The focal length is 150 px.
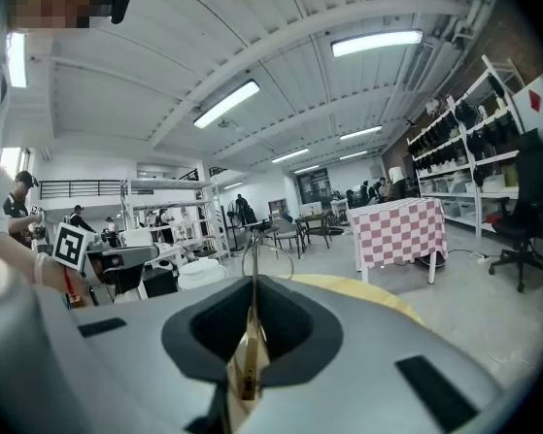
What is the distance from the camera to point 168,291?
54.29 inches

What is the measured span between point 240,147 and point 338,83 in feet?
8.876

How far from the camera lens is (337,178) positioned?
480.0 cm

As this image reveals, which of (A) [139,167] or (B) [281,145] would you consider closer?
(B) [281,145]

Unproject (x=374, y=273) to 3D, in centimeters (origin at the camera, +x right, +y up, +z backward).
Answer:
(123.9, -68.4, -155.1)

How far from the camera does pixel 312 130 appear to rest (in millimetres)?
3707

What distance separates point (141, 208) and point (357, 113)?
5283 millimetres

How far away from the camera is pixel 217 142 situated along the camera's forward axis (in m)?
3.302

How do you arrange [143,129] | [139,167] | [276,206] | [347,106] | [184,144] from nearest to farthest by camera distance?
[143,129]
[347,106]
[184,144]
[276,206]
[139,167]

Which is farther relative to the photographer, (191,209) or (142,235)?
(191,209)

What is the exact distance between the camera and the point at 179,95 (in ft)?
4.829

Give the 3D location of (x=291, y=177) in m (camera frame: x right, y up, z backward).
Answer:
(0.741, 1.412, -5.095)

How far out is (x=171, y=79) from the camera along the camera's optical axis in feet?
3.830

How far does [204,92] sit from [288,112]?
6.176ft

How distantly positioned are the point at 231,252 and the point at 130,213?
2.559m

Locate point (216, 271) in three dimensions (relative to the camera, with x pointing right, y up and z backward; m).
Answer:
(-0.097, -0.099, -0.243)

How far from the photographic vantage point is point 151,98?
1320 mm

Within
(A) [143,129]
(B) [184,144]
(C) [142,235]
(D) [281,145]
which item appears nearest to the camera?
(C) [142,235]

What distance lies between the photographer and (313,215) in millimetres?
2916

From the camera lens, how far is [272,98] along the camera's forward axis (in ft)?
7.121

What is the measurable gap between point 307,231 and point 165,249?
271.1 centimetres

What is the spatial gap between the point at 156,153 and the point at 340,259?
4.200 m
